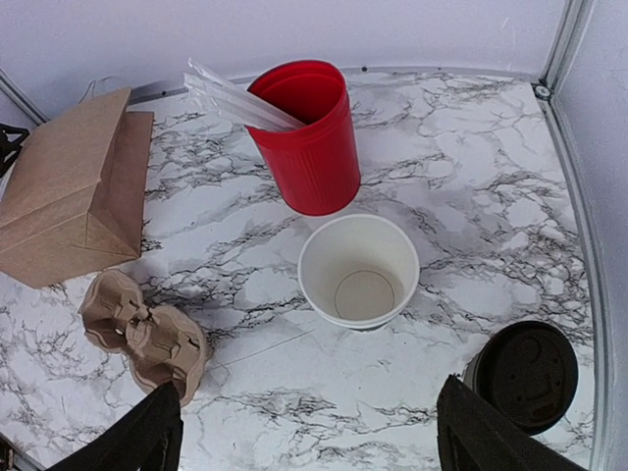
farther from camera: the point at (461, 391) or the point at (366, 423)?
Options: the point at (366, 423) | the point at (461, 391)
the point at (366, 423)

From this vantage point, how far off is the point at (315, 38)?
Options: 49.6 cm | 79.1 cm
49.6 cm

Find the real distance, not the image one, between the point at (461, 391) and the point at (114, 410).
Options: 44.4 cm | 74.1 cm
44.4 cm

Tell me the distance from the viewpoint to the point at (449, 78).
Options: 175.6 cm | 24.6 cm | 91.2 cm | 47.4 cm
47.4 cm

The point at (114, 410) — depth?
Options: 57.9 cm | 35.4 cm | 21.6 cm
35.4 cm

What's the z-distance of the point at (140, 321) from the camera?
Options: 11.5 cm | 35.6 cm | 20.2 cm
35.6 cm

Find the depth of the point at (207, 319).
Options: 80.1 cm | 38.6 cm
38.6 cm

